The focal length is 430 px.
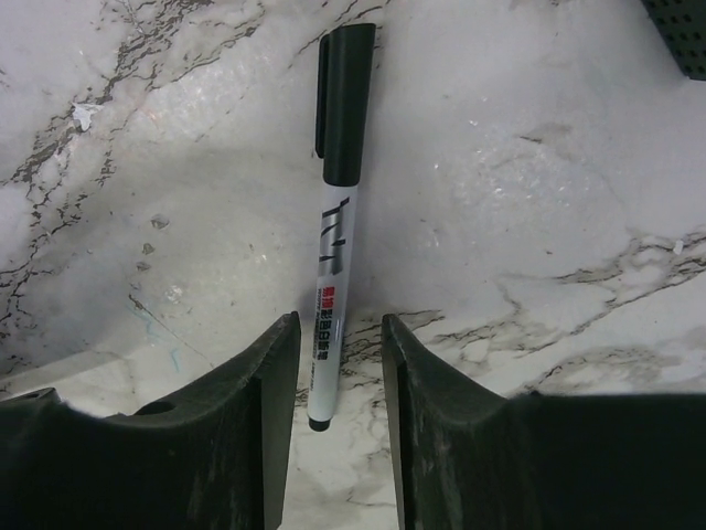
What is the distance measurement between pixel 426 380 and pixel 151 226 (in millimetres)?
105

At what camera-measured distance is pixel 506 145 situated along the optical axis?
4.99 inches

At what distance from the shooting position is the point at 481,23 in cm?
11.3

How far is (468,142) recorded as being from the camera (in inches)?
5.00

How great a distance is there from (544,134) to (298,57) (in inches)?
2.89

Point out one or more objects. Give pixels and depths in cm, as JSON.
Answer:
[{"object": "black-capped white marker", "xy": [337, 165], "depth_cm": 12.2}]

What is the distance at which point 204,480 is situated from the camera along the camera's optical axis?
0.061 metres

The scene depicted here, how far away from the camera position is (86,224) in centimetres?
14.4

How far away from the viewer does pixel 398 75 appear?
0.120 metres

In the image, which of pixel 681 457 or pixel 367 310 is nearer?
pixel 681 457

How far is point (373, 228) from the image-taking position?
140 millimetres

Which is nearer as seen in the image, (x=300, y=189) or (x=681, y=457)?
(x=681, y=457)

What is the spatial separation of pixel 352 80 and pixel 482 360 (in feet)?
0.356

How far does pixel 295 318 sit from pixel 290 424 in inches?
1.36

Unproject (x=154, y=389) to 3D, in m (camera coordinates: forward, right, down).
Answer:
(0.176, -0.083, 0.050)

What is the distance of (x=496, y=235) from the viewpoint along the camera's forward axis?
13.9cm

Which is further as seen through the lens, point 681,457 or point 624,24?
point 624,24

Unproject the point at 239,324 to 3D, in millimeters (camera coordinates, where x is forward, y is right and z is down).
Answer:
(160, -43, 21)
